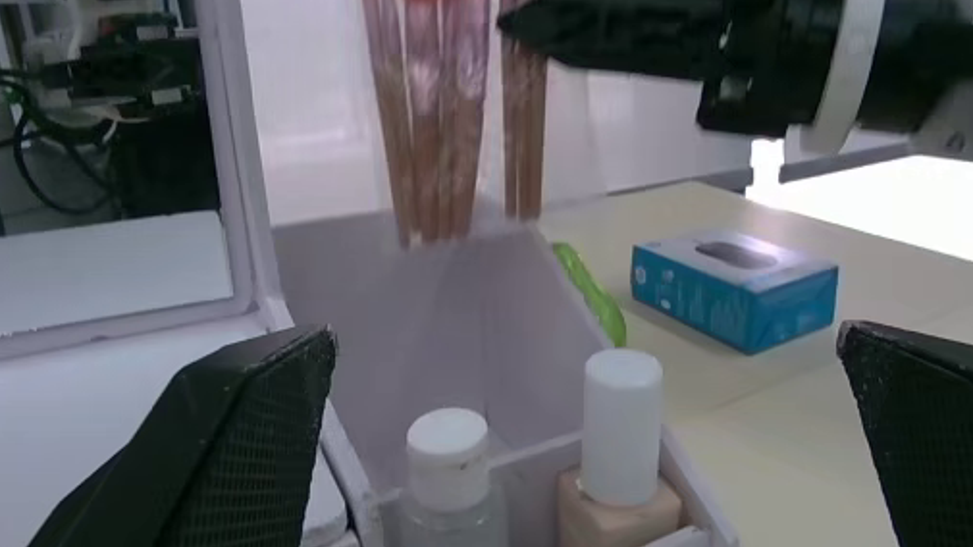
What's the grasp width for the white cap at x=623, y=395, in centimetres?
2.5 cm.

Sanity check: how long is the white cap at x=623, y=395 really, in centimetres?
5.3 cm.

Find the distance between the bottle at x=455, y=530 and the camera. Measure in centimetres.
21.7 cm.

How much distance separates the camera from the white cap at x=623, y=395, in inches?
9.2 in.

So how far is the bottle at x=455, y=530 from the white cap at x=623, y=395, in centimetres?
6.4 cm.

